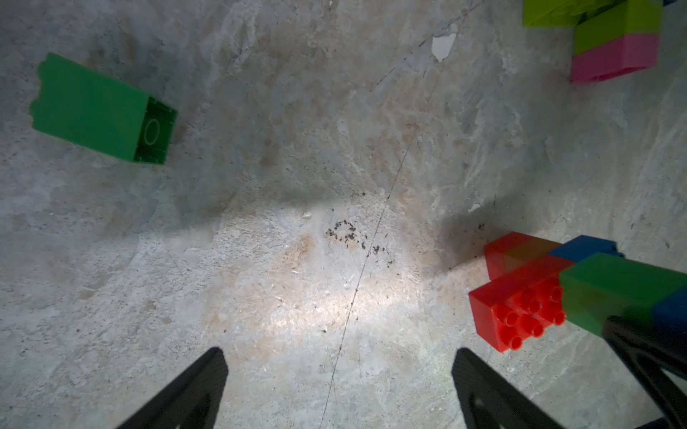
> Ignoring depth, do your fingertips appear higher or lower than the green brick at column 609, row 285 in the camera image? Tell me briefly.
In the camera image, the fingertips appear lower than the green brick at column 609, row 285.
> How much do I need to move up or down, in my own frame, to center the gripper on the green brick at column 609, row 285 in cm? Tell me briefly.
About 0.2 cm up.
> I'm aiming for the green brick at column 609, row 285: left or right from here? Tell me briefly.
Going by the photo, right.
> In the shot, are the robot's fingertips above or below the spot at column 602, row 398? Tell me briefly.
The robot's fingertips appear above the spot at column 602, row 398 in the shot.
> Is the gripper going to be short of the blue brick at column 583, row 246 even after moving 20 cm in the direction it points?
No.
